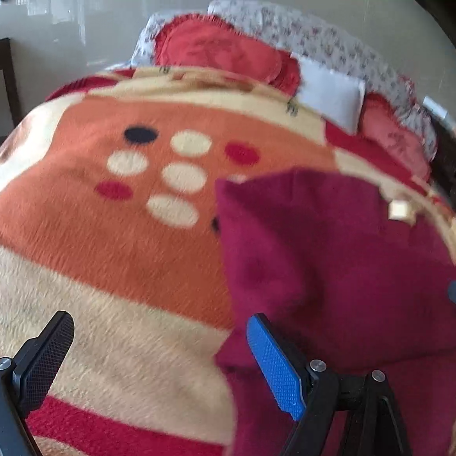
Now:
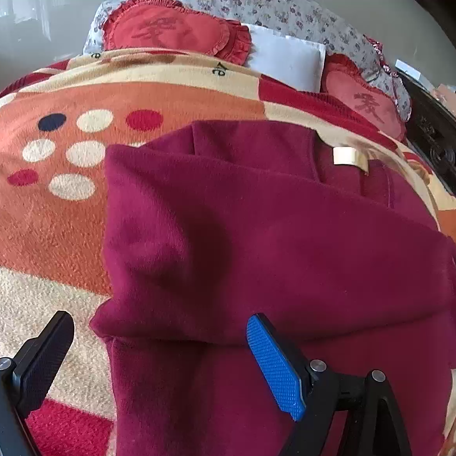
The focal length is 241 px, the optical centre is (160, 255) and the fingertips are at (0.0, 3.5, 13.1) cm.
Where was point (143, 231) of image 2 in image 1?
[270, 272]
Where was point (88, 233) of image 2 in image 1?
[200, 263]
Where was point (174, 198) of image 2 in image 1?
[290, 242]
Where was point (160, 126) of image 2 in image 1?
[258, 163]
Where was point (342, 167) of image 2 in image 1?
[396, 220]
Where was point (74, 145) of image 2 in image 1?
[170, 165]
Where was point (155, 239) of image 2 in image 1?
[282, 282]
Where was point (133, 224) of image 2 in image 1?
[258, 264]
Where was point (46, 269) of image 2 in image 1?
[158, 298]
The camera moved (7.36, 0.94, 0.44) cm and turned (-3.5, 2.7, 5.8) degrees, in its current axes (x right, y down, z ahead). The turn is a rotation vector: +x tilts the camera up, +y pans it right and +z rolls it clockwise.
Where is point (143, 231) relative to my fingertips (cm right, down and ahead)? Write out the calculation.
In image 1: (270, 272)
Lens distortion: small
Corrected for the turn = (270, 272) rotated by (3.5, -2.7, -5.8) degrees = (257, 247)
Shift in x = 257 - 143 = 114 px
Pixels from centre = 257 - 160 = 97 px
Depth = (focal length * move right - pixels from centre * move ahead) / shift = (241 * 7.36 - 97 * 0.44) / 114 = (1773.76 - 42.68) / 114 = 1731.08 / 114 = 15.2 cm
Right of the camera = (x - centre x) * depth / focal length = (143 - 160) * 15.2 / 241 = -1.1 cm
Down from the camera = (y - centre y) * depth / focal length = (231 - 255) * 15.2 / 241 = -1.5 cm
From the fingertips = (right, down, depth) - fingertips = (-1.1, -1.5, 15.2) - (0.0, 3.5, 13.1) = (-1.1, -5.0, 2.1) cm
If I closed now, would that point be between the fingertips? no
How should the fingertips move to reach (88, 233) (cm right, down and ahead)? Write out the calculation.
In image 1: (200, 263)
Lens distortion: small
Corrected for the turn = (200, 263) rotated by (3.5, -2.7, -5.8) degrees = (188, 245)
Shift in x = 188 - 88 = 100 px
Pixels from centre = 188 - 160 = 28 px
Depth = (focal length * move right - pixels from centre * move ahead) / shift = (241 * 7.36 - 28 * 0.44) / 100 = (1773.76 - 12.32) / 100 = 1761.44 / 100 = 17.6 cm
Right of the camera ≈ -5.4 cm
Down from the camera ≈ -1.7 cm
From the fingertips = (right, down, depth) - fingertips = (-5.4, -1.7, 17.6) - (0.0, 3.5, 13.1) = (-5.4, -5.2, 4.5) cm
If I closed now, would that point be between the fingertips? no
